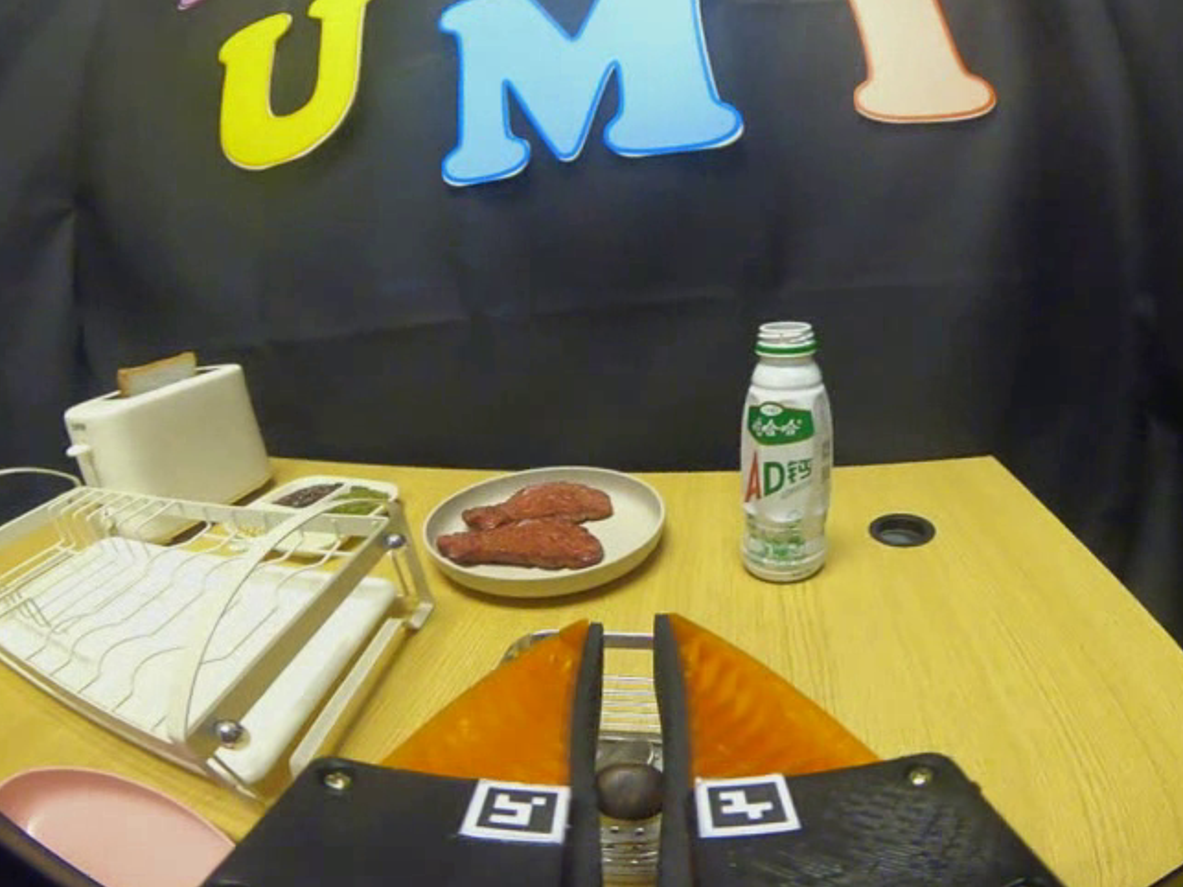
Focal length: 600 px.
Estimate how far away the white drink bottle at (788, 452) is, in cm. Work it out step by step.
True span ≈ 5.7 cm
Opposite edges: (740, 452), (832, 452)
Apparent span = 832 - 740 = 92 px
Distance = focal length * true span / apparent span = 600 * 5.7 / 92 = 37.2 cm
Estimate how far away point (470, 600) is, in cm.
38.0
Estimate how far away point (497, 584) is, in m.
0.37
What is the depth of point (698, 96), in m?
0.55
